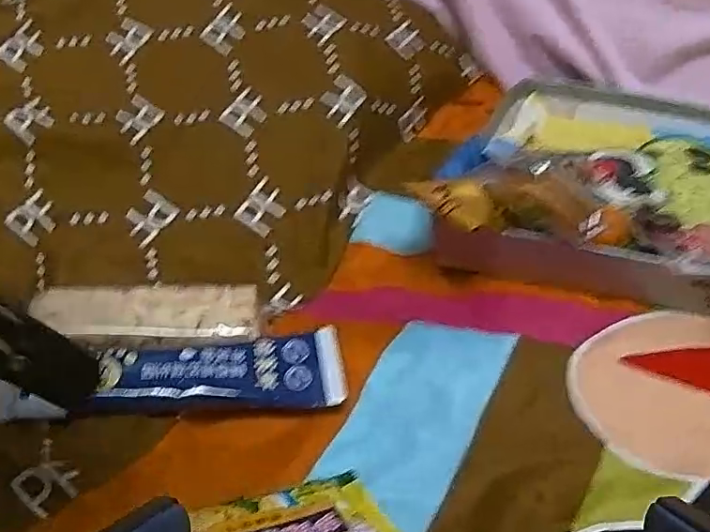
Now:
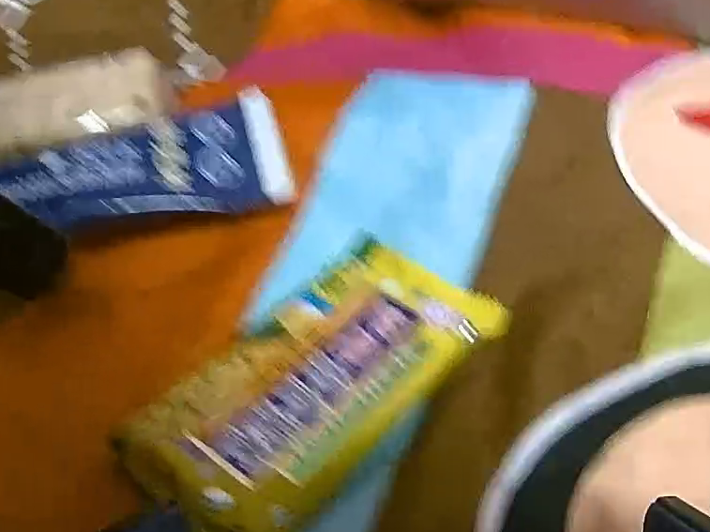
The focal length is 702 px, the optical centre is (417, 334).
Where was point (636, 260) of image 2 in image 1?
[578, 463]
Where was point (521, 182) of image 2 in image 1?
[501, 406]
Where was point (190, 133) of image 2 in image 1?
[279, 351]
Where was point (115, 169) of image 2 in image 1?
[226, 367]
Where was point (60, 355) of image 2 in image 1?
[176, 482]
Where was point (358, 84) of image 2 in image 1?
[398, 329]
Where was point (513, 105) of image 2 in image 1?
[505, 352]
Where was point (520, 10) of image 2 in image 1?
[518, 279]
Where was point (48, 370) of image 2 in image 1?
[167, 490]
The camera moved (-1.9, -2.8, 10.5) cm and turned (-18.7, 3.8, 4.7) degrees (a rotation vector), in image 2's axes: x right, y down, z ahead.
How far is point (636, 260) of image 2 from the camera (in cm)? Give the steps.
In image 1: (578, 463)
Lens distortion: too large to triangulate
Estimated depth ~ 22.9 cm
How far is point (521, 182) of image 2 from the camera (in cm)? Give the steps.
In image 1: (501, 406)
Lens distortion: small
Corrected for the turn = (501, 406) rotated by (18.7, -3.8, -4.7) degrees = (451, 169)
Parallax in x = 451 - 521 = -70 px
Pixels from centre = 451 - 417 = 34 px
Depth = (focal length * move right - pixels from centre * move ahead) / parallax = (702 * (-1.9) - 34 * 10.5) / (-70) = (-1333.8 - 357) / (-70) = -1690.8 / (-70) = 24.2 cm
